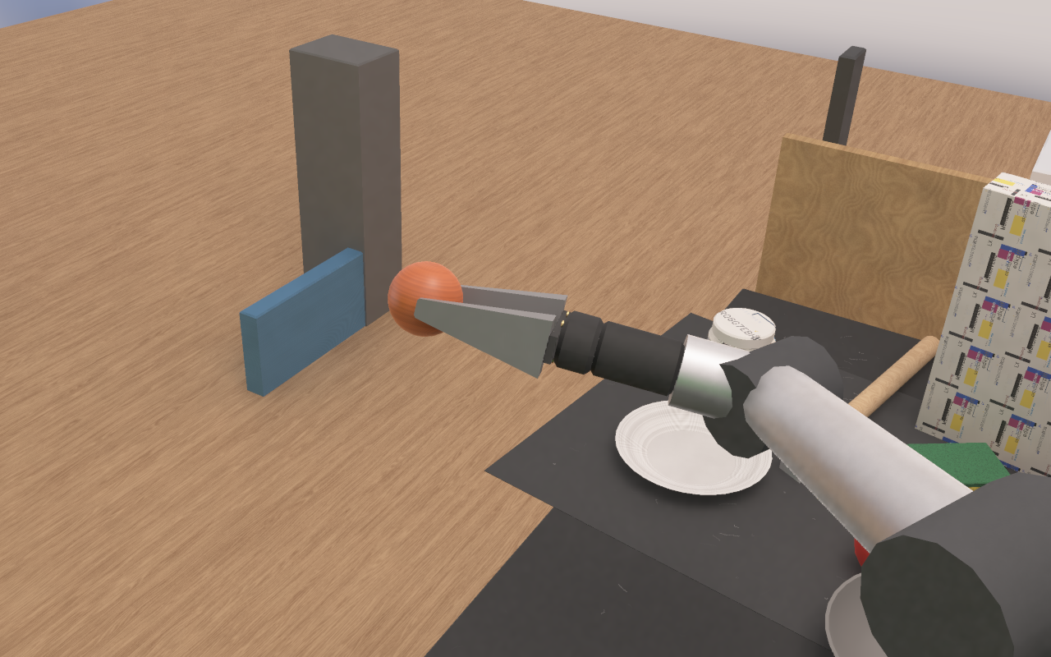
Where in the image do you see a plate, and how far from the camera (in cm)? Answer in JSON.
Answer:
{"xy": [684, 452], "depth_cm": 114.5}

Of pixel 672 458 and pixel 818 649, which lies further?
pixel 672 458

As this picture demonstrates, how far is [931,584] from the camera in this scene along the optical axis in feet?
1.39

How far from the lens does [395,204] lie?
291.6 centimetres

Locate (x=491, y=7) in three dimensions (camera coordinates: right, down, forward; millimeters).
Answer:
(-186, -1751, 5917)

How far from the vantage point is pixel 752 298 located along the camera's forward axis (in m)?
1.45

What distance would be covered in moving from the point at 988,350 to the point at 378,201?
1.96 metres

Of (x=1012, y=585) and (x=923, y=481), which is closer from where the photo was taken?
(x=1012, y=585)

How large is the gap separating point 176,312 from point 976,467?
93.47 inches

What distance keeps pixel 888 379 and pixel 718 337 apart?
215mm

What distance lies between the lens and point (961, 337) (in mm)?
1133

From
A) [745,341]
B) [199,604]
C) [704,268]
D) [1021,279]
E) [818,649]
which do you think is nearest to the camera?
[818,649]

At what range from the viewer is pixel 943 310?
146.3cm

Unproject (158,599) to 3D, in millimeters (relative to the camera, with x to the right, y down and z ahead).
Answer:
(-702, 520, 2075)

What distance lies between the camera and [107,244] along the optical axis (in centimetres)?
332.2

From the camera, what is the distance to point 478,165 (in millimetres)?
3997

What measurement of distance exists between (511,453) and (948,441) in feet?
1.58

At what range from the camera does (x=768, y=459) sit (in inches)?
43.94
